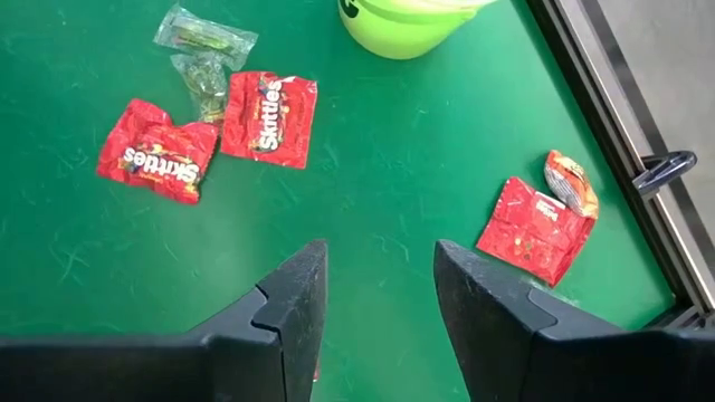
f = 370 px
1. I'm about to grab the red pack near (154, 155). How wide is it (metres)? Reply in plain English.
0.081 meters, roughly.
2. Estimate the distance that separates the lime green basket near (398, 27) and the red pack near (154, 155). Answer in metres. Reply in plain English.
The distance is about 0.214 meters.
